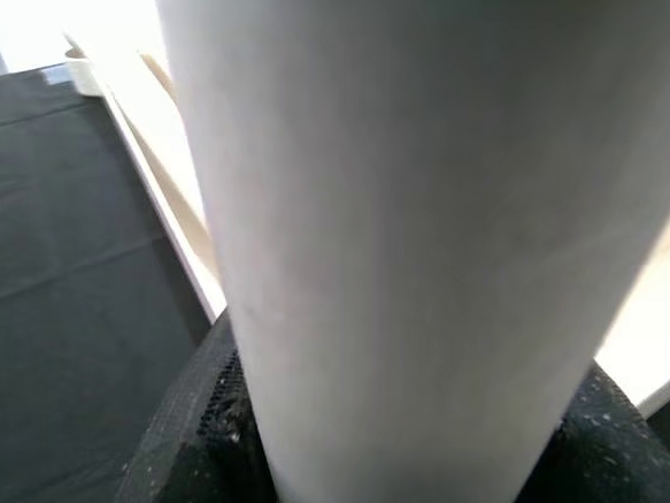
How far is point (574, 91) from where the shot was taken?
34 millimetres

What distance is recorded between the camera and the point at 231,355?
0.070 meters

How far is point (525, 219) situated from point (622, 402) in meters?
0.040

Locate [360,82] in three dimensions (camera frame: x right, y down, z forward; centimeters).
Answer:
(0.2, -1.3, 3.5)

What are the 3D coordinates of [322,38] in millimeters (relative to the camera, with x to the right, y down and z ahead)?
(-1, -16, 34)

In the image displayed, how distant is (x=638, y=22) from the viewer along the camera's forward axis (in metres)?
0.032

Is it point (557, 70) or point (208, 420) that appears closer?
point (557, 70)

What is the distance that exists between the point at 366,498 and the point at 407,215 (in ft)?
0.124

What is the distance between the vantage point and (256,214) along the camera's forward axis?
0.148 feet

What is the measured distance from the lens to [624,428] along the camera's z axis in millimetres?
60

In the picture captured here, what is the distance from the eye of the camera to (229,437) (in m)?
0.060

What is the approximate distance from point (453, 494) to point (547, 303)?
28 mm

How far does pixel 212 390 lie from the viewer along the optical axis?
64mm

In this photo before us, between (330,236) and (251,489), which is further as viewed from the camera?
(251,489)

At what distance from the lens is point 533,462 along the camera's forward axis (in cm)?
6.1
